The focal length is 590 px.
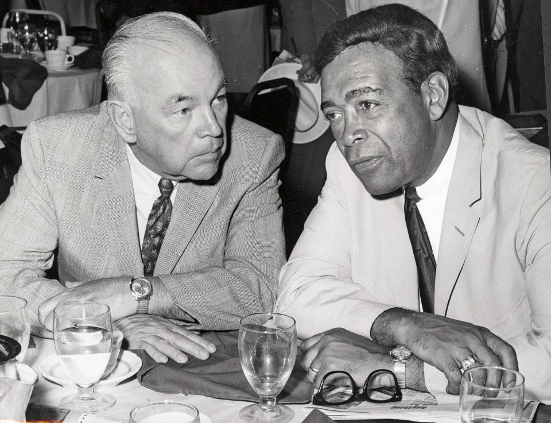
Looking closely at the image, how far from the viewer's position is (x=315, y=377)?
1.11 meters

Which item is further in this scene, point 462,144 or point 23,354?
point 462,144

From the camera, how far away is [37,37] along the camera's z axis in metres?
4.20

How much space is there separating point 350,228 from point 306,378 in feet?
2.20

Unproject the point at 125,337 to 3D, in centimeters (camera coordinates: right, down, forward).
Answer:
(-35, 29, 137)

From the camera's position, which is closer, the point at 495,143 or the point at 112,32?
the point at 495,143

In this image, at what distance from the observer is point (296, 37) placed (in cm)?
277

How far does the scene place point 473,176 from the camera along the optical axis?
153cm

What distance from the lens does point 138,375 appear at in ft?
3.41

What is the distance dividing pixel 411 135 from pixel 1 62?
9.65 ft

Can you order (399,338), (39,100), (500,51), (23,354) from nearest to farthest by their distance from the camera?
(23,354), (399,338), (500,51), (39,100)

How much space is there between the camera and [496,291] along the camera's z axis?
1542 mm

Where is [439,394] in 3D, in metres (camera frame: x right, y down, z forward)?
(0.31, 0.35, 1.13)

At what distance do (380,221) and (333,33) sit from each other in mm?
542

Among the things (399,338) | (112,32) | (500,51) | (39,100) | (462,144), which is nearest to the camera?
(399,338)

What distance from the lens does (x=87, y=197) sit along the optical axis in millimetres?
1835

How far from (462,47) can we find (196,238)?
1003 mm

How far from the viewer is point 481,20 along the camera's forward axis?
1.87 m

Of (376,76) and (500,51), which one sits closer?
(376,76)

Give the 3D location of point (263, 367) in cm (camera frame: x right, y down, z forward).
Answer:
(-2, 24, 92)

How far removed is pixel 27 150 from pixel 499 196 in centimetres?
138

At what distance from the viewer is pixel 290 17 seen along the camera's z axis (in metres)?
2.77

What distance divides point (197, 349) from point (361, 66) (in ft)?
2.68
